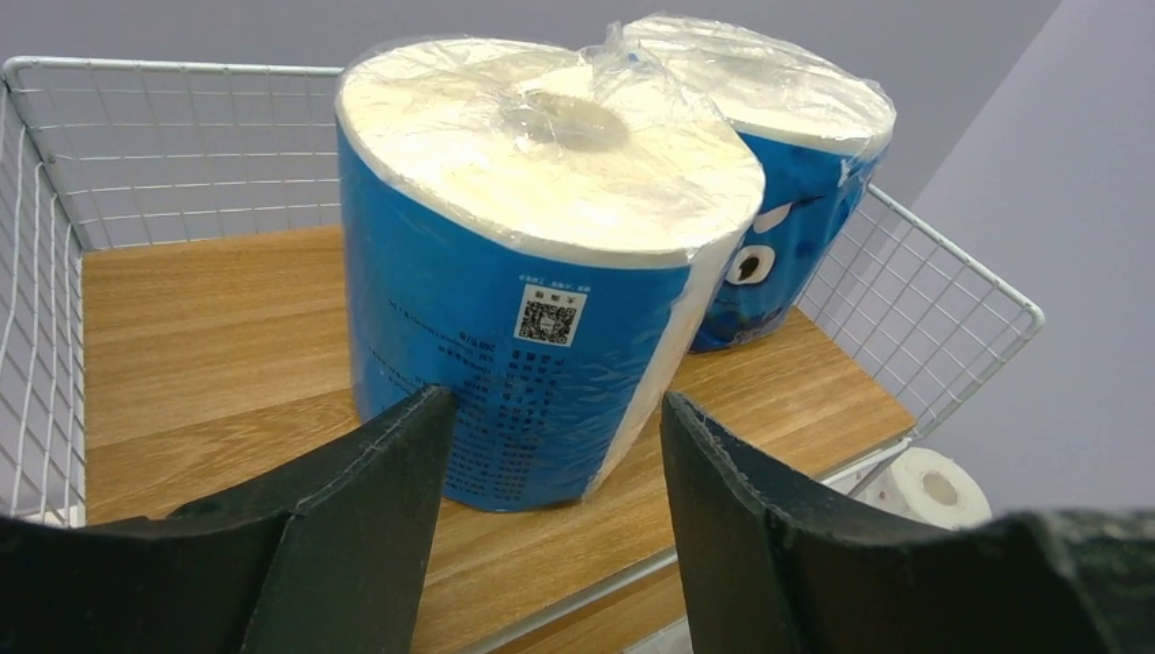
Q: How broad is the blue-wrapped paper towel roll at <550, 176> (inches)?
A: Probably around 3.6 inches.
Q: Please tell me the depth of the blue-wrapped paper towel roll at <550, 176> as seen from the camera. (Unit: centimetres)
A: Maybe 12.7 centimetres.
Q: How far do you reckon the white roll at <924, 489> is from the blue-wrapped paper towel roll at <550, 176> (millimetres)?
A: It comes to 660 millimetres.
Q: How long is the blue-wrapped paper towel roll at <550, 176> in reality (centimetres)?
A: Looks like 13.5 centimetres.
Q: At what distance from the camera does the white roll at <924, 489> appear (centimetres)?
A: The camera is 62.8 centimetres from the white roll at <924, 489>.
